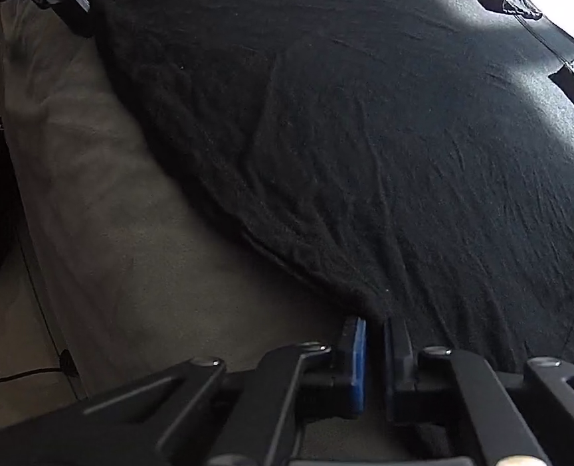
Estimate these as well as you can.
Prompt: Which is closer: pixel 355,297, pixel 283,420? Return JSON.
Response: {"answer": "pixel 283,420"}

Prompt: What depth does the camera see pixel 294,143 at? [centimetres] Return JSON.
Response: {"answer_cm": 21.6}

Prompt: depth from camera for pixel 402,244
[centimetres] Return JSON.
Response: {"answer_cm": 20.7}

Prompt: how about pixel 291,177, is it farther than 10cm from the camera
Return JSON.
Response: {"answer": true}

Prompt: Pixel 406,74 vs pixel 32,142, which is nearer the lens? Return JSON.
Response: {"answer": "pixel 32,142"}

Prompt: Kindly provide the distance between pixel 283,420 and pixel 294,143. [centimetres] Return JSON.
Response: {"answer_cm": 16.0}

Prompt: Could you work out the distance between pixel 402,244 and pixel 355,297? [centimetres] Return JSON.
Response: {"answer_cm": 4.5}

